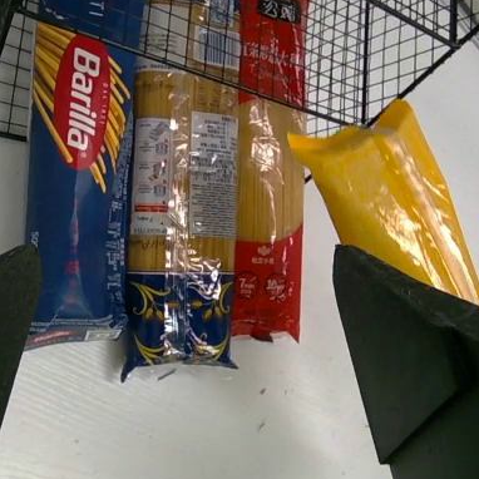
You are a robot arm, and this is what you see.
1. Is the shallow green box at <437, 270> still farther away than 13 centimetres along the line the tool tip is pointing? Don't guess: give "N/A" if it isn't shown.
N/A
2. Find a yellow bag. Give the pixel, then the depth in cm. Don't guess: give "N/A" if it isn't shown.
<394, 207>, 27 centimetres
